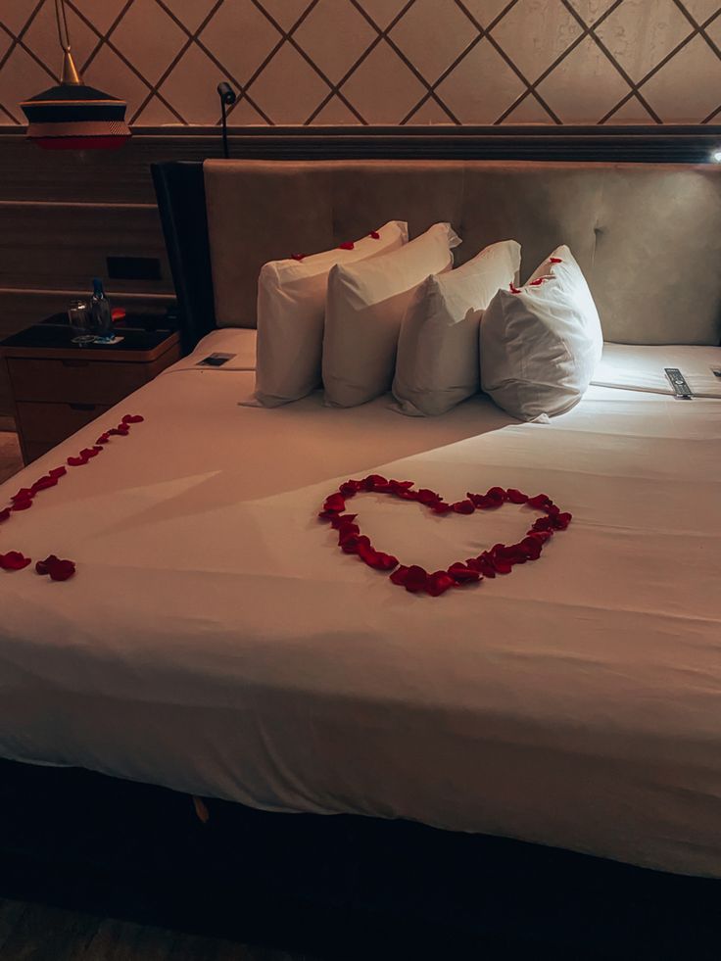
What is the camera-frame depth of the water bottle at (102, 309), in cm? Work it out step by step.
Edge pixels: (97, 278), (103, 339)
True size across the view ≈ 21.6 cm
Size in the image = sqrt((103 - 97)^2 + (339 - 278)^2) = 61 px
Focal length ≈ 720 px
Distance from the camera = focal length * true size / size in the image = 720 * 21.6 / 61 = 255.0 cm
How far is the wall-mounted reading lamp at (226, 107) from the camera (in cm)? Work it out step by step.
Edge pixels: (222, 81), (229, 158)
True size across the view ≈ 26.6 cm
Size in the image = sqrt((229 - 222)^2 + (158 - 81)^2) = 77 px
Distance from the camera = focal length * true size / size in the image = 720 * 26.6 / 77 = 248.7 cm
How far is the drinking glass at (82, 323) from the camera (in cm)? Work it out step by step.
Edge pixels: (78, 301), (83, 345)
True size across the view ≈ 15.6 cm
Size in the image = sqrt((83 - 78)^2 + (345 - 301)^2) = 44 px
Distance from the camera = focal length * true size / size in the image = 720 * 15.6 / 44 = 255.3 cm
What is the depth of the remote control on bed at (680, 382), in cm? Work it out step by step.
Edge pixels: (670, 367), (685, 400)
True size across the view ≈ 10.0 cm
Size in the image = sqrt((685 - 670)^2 + (400 - 367)^2) = 36 px
Distance from the camera = focal length * true size / size in the image = 720 * 10.0 / 36 = 200.0 cm
